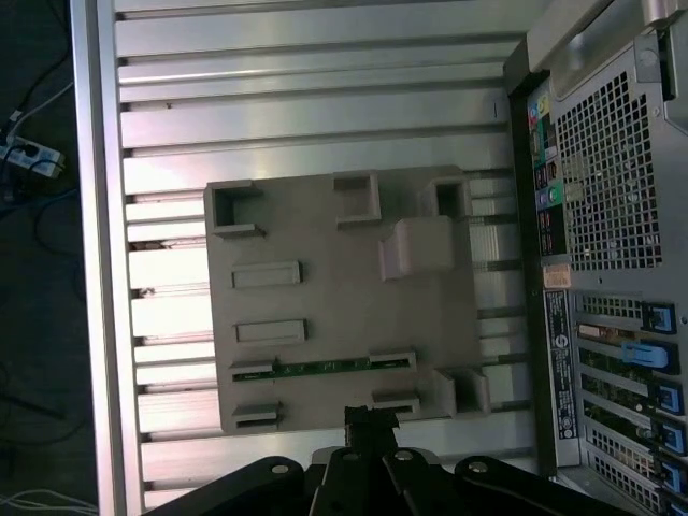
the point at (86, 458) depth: 1.153 meters
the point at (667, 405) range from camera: 0.218 meters
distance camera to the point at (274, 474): 0.102 meters
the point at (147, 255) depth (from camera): 0.354 meters
